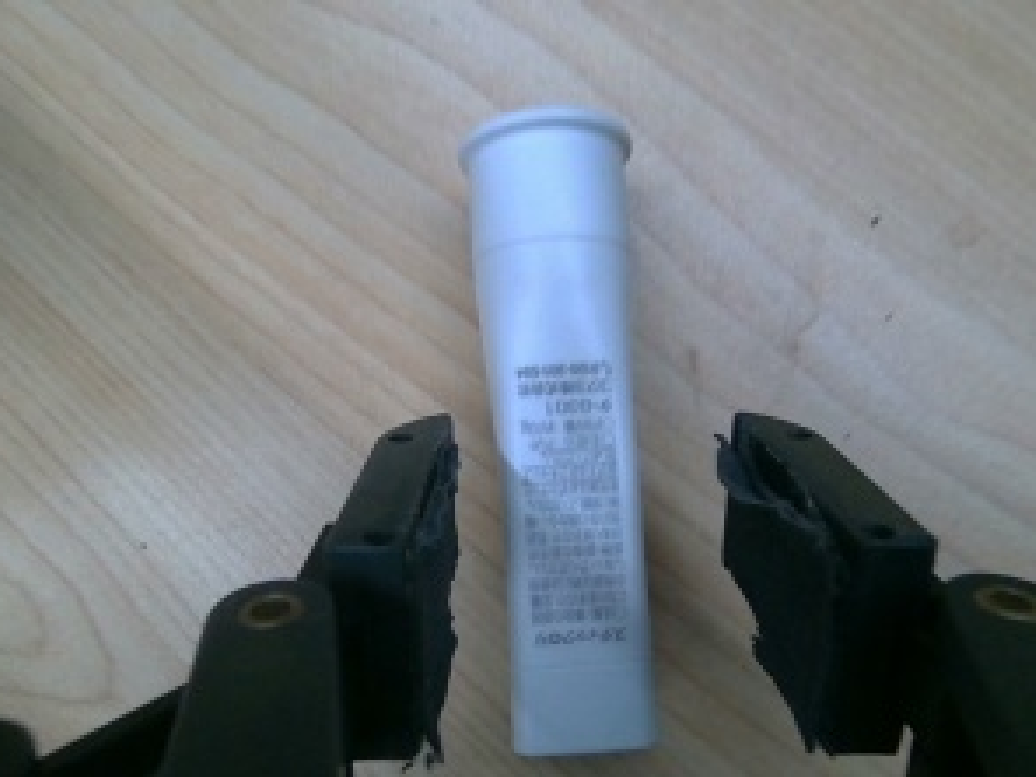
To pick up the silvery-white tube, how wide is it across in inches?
0.7

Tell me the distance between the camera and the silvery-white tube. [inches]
4.2

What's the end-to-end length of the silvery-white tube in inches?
3.4

